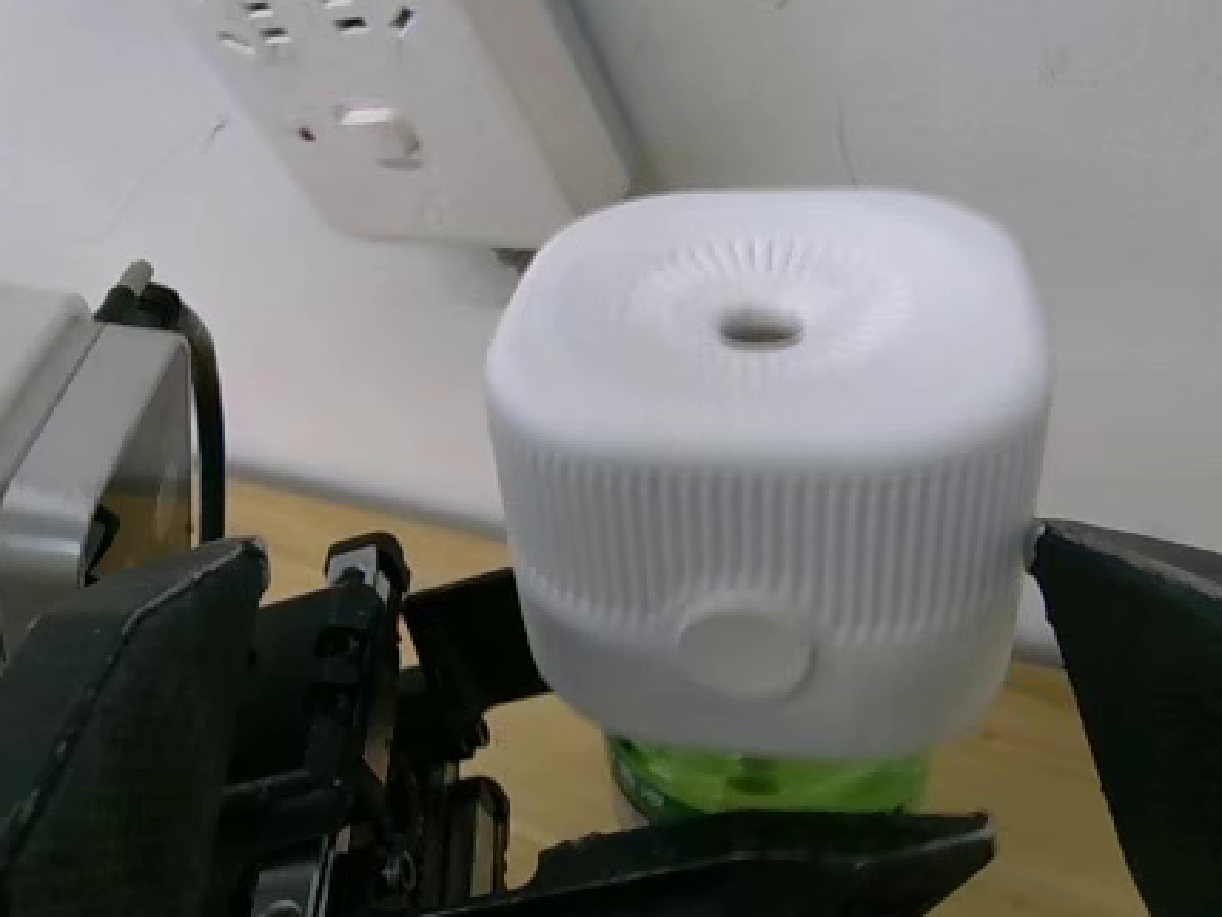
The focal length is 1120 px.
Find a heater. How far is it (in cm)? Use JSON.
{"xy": [773, 454], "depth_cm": 8.9}
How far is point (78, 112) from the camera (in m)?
0.365
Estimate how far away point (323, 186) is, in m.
0.277
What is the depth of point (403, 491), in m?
0.467
